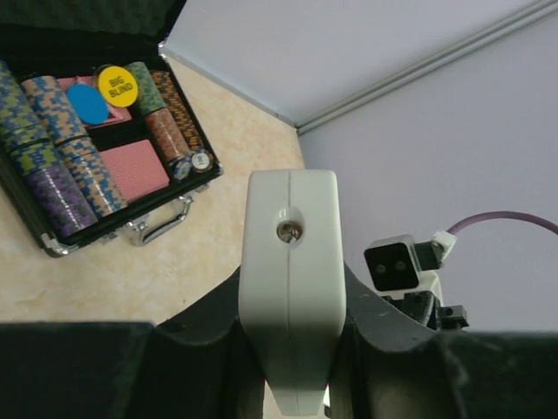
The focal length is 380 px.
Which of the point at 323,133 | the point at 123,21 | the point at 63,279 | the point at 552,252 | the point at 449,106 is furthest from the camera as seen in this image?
the point at 323,133

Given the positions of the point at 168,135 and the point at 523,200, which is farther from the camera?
the point at 523,200

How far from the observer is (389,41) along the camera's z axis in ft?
2.563

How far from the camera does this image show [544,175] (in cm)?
72.2

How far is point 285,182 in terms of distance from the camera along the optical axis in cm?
8.3

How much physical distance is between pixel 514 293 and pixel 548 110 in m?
0.376

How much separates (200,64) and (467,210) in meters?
0.634

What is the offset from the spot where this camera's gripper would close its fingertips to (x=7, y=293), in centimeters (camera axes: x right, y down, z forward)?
(-25.1, 5.6, 19.8)

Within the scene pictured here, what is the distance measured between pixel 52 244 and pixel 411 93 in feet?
2.679

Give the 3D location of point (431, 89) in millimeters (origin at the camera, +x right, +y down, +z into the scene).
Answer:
(359, -283, 869)

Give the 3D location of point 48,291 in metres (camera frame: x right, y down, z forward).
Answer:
(-0.225, 0.080, 0.375)

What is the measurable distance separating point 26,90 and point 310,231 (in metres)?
0.422

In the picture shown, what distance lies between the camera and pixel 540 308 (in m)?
0.704

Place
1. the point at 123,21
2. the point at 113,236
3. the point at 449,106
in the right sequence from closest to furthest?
1. the point at 113,236
2. the point at 123,21
3. the point at 449,106

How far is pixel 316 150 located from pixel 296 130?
8.3 centimetres

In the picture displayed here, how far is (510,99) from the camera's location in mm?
772

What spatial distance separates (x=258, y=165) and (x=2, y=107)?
0.478m

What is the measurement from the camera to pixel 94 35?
47.3 cm

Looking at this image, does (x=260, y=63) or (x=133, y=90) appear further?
(x=260, y=63)

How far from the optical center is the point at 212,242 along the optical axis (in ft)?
1.939

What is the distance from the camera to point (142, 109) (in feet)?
1.693

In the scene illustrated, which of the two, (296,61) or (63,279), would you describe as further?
(296,61)

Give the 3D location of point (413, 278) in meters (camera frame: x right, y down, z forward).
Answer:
(0.112, 0.057, 0.309)

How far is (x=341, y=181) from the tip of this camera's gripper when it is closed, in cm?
84.8

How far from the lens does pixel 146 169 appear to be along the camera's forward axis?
0.500 meters

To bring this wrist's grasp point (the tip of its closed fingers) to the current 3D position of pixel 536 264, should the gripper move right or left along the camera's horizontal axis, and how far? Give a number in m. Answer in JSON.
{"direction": "right", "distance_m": 0.501}

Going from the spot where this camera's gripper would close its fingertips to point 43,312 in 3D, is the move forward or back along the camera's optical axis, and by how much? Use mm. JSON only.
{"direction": "forward", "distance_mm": 216}
